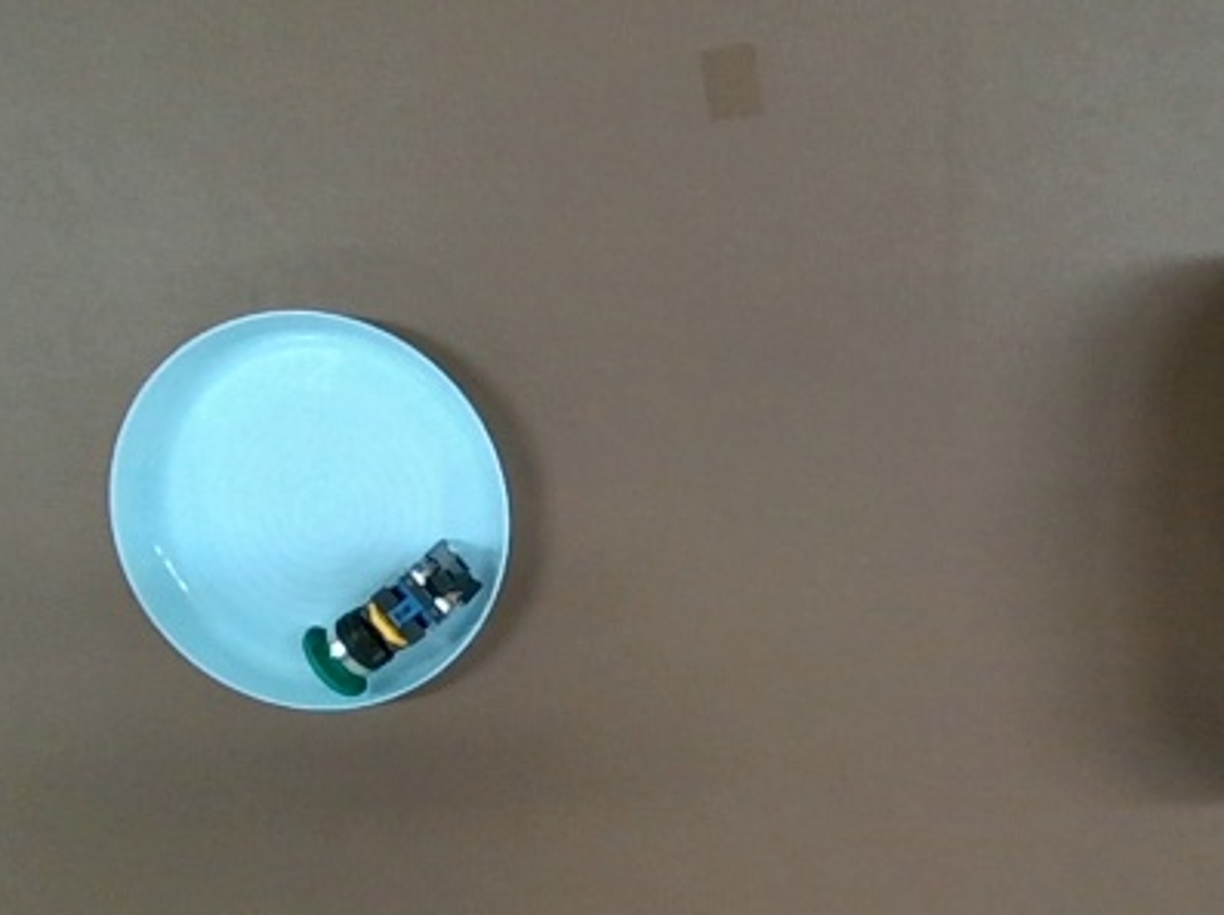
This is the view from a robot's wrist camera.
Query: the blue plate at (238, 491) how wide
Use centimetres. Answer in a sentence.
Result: The width of the blue plate at (238, 491) is 18.8 centimetres.
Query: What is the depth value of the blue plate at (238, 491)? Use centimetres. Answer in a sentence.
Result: In camera coordinates, the blue plate at (238, 491) has a depth of 56.2 centimetres.
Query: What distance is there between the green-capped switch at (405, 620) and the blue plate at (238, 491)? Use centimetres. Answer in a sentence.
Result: distance from the green-capped switch at (405, 620) to the blue plate at (238, 491) is roughly 11.0 centimetres
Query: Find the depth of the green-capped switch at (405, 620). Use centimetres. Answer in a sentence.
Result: The distance between the lens and the green-capped switch at (405, 620) is 53.2 centimetres.
